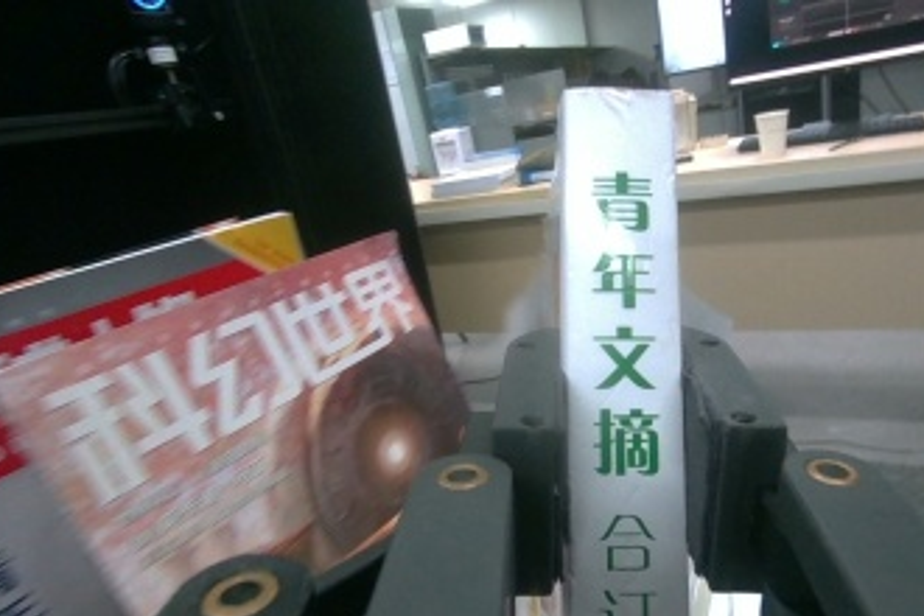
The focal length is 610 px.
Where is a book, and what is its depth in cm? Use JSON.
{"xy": [228, 427], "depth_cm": 23.9}
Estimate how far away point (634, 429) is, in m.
0.090
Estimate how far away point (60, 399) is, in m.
0.197
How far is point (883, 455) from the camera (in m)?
1.522
